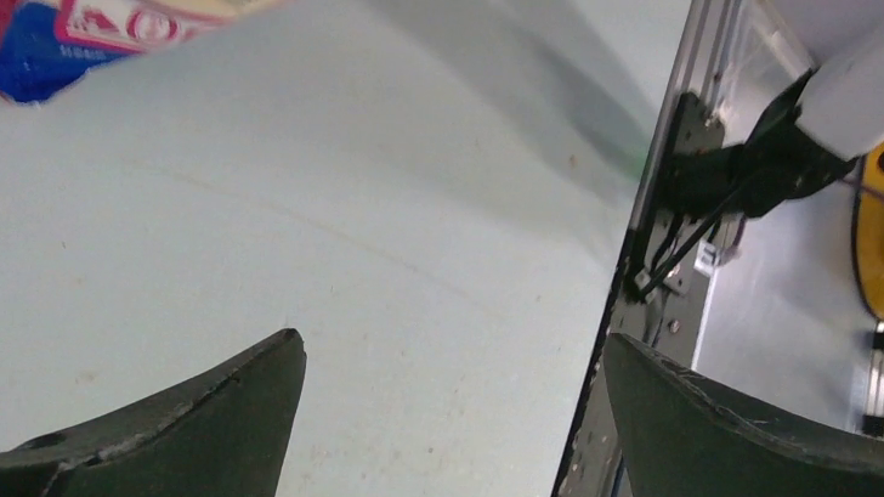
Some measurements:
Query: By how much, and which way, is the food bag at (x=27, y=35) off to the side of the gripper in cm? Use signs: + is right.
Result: -17.4
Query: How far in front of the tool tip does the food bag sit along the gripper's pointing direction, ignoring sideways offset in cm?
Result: 13.2
